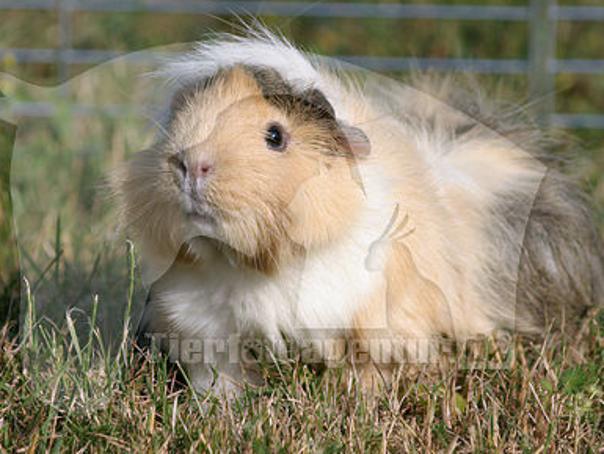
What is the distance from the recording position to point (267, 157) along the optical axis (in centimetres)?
237

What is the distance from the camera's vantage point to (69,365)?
2.56 m

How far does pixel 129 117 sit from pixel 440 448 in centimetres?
207

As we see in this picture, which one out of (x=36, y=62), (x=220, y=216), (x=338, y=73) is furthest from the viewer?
(x=36, y=62)

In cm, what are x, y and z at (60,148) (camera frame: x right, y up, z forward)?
(-89, 29, 411)

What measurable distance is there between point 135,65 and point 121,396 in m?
1.19

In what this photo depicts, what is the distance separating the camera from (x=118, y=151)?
395 centimetres

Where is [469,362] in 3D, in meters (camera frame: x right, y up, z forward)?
(0.42, -0.33, 2.80)

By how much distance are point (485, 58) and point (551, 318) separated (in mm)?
2513

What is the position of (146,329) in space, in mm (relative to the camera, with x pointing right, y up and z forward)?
(-390, -256, 2808)

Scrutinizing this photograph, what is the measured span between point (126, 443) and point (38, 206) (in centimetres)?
131

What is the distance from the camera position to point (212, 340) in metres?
2.58

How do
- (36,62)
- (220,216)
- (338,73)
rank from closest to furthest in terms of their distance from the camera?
(220,216) → (338,73) → (36,62)

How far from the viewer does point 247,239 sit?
7.69ft

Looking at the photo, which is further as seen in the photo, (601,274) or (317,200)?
(601,274)

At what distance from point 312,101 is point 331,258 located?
0.35 m

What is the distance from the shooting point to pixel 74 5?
520 centimetres

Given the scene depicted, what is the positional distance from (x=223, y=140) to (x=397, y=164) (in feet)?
1.60

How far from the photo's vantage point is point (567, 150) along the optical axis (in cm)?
343

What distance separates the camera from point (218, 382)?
265 centimetres

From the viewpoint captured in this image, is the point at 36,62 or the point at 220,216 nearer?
the point at 220,216

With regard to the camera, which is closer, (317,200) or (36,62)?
(317,200)

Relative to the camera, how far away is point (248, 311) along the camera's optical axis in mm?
2493
